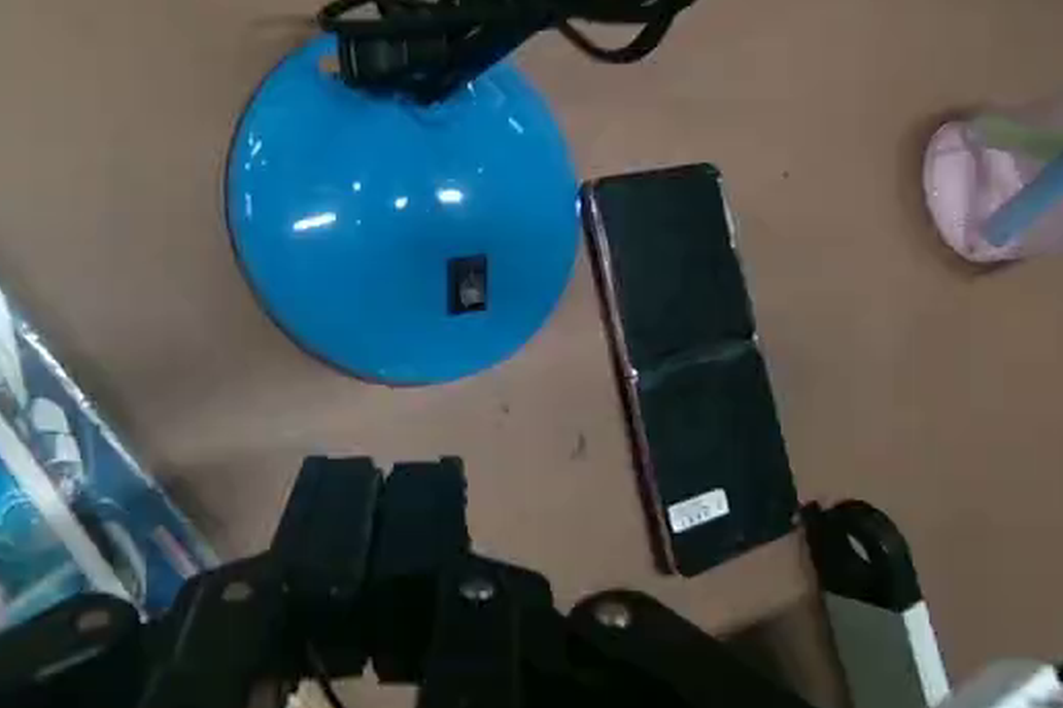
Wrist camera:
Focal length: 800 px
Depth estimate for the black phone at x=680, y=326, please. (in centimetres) about 34.2 cm
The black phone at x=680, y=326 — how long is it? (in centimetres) about 16.6 cm
